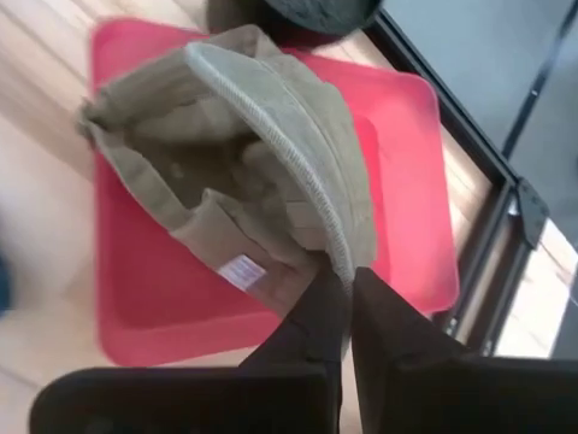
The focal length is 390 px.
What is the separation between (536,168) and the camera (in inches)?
76.69

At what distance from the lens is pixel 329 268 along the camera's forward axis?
0.103 metres

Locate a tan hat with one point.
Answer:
[246,145]

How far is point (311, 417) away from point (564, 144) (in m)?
2.602

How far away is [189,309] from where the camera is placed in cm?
27.3

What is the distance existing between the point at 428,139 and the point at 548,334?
0.968 feet

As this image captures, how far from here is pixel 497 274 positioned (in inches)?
16.51

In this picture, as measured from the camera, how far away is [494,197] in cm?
42.8

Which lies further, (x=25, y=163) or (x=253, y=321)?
(x=253, y=321)

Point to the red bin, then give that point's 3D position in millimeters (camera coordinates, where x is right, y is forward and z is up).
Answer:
(402, 181), at (109, 369, 34)

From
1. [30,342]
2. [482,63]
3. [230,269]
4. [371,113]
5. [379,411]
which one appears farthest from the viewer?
[482,63]

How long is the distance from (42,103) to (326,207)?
0.771 feet

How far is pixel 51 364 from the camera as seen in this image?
23.6 cm

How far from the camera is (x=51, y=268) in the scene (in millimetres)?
241

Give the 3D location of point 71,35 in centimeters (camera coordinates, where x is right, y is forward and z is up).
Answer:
(-14.5, 26.3, 12.1)

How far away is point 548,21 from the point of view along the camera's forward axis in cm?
219.4

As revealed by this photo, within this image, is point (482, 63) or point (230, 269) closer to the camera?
point (230, 269)

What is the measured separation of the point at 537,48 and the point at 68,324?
2.604 metres

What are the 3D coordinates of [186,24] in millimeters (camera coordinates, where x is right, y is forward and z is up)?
(-78, 300, 147)
